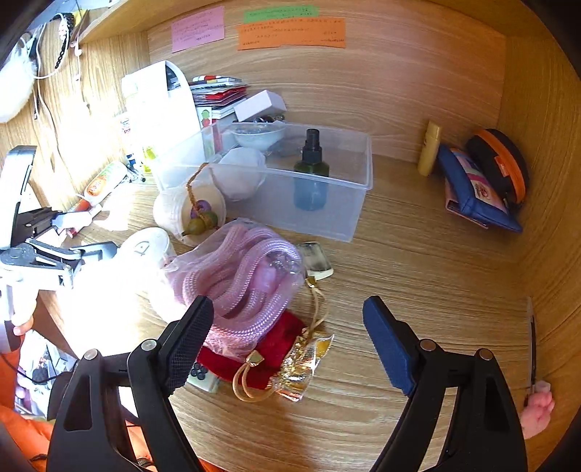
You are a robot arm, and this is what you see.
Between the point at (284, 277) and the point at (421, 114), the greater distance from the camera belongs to the point at (421, 114).
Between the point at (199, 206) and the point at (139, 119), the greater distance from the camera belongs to the point at (139, 119).
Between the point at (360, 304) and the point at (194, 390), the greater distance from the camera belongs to the point at (360, 304).
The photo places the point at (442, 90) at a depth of 10 inches.
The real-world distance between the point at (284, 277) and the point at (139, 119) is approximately 16 inches.
